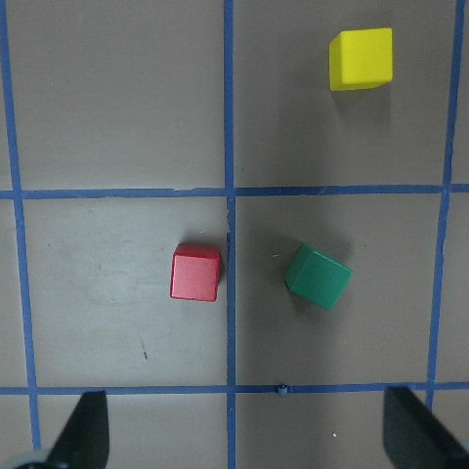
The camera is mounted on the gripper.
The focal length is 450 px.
Forward gap along the approach axis between gripper tips and the red block? Round it. Spell it out. Answer: Thirty-one centimetres.
Is the red block found on the right side of the jaws from the camera's view? Answer: No.
